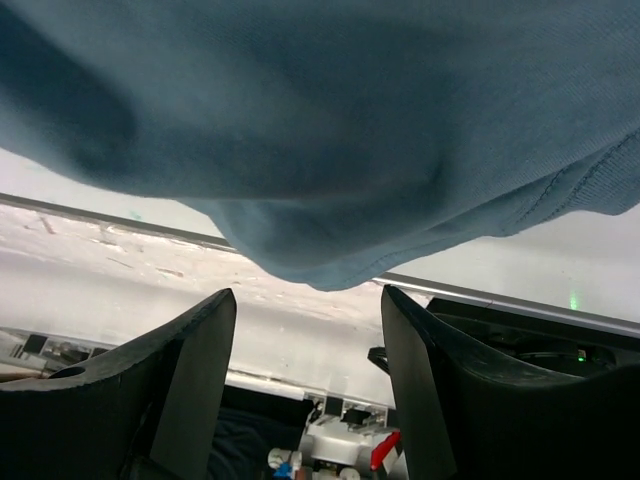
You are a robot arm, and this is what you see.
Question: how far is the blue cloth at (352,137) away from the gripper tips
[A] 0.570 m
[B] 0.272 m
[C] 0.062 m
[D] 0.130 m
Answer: C

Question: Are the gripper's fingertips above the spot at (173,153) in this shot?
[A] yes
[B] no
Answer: B

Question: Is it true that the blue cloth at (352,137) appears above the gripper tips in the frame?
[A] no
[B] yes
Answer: B

